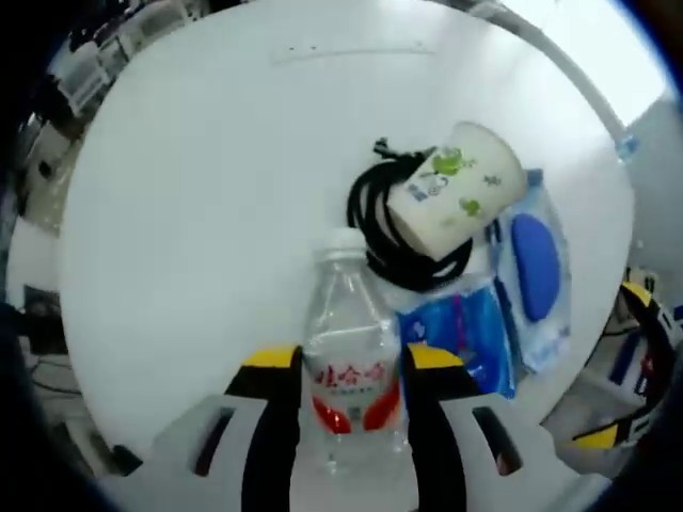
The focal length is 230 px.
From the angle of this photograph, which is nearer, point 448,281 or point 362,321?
point 362,321

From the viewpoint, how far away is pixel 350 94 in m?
0.206

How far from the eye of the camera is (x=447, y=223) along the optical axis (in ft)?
0.392

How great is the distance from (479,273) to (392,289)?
0.081 meters

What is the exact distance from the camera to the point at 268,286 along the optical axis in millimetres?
153

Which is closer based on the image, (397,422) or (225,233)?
(397,422)

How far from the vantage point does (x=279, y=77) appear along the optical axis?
0.675 ft

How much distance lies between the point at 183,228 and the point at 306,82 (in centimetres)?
20.4

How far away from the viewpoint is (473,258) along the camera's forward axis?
0.174 metres

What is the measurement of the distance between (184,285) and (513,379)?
304mm

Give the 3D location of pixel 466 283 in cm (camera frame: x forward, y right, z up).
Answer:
(12.0, 6.8, -2.0)

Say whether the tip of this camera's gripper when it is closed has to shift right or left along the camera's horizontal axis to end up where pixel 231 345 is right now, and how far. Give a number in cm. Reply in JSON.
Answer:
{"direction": "left", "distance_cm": 8.5}

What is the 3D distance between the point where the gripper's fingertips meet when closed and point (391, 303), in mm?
48

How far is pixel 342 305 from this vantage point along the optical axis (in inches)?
3.84

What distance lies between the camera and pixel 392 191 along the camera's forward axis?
0.592 ft

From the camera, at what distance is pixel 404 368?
0.282 ft

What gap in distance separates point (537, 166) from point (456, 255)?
8.64 inches

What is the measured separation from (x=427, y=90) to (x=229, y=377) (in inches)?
14.34

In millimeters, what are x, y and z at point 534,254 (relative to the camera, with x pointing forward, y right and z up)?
(171, 181, -4)

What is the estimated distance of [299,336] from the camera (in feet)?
0.481

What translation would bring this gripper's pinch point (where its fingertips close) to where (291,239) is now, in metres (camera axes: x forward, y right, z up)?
(0.038, -0.041, 0.058)

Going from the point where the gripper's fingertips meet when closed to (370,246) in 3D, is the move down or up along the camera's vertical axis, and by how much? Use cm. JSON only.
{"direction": "up", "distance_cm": 5.3}

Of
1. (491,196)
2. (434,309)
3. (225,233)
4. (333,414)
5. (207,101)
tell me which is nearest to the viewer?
(333,414)

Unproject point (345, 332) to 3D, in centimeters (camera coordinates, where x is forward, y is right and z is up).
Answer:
(9.2, -0.2, -3.5)

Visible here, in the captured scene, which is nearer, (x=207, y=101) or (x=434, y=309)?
(x=434, y=309)

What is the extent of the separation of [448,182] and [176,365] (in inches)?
9.43

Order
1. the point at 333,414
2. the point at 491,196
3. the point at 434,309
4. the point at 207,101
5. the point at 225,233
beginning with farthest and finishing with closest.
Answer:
1. the point at 207,101
2. the point at 225,233
3. the point at 434,309
4. the point at 491,196
5. the point at 333,414
